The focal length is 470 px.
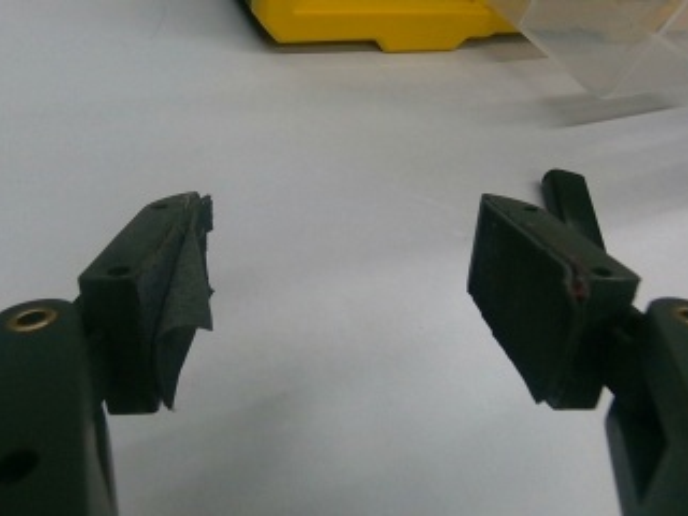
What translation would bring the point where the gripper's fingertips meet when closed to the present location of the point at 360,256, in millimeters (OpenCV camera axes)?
(7, 4, 62)

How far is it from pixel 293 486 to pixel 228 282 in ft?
0.213

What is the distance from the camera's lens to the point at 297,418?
0.420 feet

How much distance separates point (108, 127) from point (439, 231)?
13.9cm

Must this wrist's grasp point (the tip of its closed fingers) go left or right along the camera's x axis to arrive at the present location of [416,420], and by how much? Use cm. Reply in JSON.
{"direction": "right", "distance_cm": 2.2}

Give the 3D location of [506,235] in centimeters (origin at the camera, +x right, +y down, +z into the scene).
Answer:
(3.3, -0.5, 9.8)

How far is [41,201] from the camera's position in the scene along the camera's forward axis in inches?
6.00

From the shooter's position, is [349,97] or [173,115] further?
[349,97]

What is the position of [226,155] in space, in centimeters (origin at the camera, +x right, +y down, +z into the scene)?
(-4.8, -4.2, 18.7)

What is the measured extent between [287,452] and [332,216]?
89 millimetres

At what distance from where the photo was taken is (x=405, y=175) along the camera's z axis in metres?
0.206

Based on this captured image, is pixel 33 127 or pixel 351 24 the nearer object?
pixel 33 127

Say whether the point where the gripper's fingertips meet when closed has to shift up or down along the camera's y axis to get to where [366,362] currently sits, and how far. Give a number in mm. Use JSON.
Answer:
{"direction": "down", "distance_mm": 36}

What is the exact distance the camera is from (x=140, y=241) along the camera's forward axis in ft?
0.273

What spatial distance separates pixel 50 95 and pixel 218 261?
0.111 m

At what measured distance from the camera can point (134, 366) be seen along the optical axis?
0.076m

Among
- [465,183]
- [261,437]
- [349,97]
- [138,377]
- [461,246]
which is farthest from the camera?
[349,97]

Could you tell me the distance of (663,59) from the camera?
239mm

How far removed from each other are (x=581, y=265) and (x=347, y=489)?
8.0 centimetres

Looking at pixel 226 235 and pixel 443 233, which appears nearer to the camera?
pixel 226 235

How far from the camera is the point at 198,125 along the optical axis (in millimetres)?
196

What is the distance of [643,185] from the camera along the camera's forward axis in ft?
0.800

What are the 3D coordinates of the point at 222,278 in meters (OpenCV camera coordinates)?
(-0.040, 0.007, 0.150)

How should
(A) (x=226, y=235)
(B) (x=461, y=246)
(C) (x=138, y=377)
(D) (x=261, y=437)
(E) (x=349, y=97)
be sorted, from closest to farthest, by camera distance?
(C) (x=138, y=377) < (D) (x=261, y=437) < (A) (x=226, y=235) < (B) (x=461, y=246) < (E) (x=349, y=97)

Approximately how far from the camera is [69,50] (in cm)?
21.0

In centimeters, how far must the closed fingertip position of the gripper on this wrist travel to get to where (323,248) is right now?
6.1

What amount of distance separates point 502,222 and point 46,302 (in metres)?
0.087
